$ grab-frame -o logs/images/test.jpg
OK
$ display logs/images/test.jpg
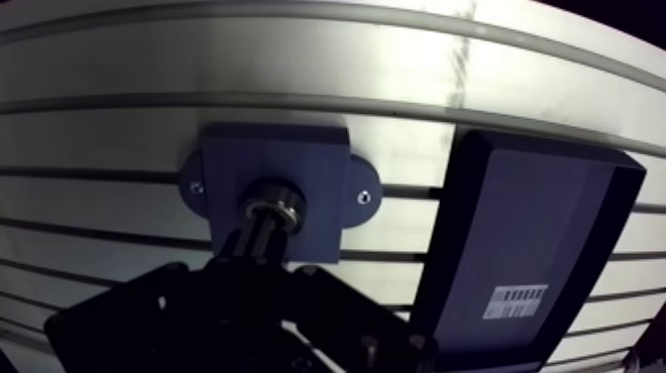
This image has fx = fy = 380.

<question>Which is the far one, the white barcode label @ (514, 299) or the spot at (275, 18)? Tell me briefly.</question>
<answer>The white barcode label @ (514, 299) sits farther back.</answer>
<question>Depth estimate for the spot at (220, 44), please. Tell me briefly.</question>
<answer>The spot at (220, 44) sits about 0.180 m away.</answer>
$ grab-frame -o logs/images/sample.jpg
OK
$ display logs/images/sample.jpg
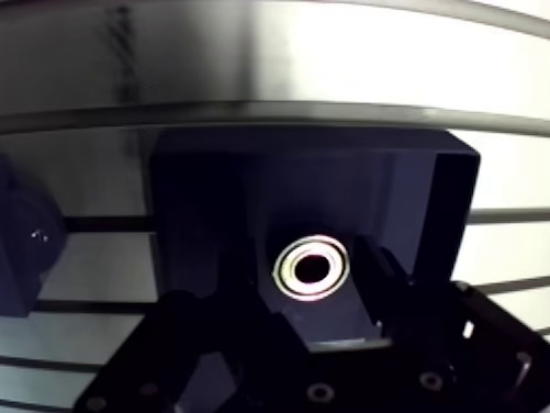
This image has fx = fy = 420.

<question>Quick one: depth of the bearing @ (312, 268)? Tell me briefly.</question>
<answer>Around 0.185 m.</answer>
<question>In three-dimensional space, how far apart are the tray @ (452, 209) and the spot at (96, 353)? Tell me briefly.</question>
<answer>Around 0.202 m.</answer>
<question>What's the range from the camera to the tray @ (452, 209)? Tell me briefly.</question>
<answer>Roughly 0.171 m from the viewpoint.</answer>
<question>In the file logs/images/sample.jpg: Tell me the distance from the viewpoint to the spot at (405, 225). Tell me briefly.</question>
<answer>The camera is 0.191 m from the spot at (405, 225).</answer>
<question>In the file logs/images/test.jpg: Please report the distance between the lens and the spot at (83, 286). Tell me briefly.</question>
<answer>Around 0.270 m.</answer>
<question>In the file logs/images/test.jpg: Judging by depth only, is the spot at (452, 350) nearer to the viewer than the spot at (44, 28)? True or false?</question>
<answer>False</answer>
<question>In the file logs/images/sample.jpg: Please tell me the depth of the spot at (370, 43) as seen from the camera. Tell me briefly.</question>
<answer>0.157 m from the camera.</answer>
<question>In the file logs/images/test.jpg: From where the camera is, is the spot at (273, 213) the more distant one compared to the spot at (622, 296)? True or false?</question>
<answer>False</answer>
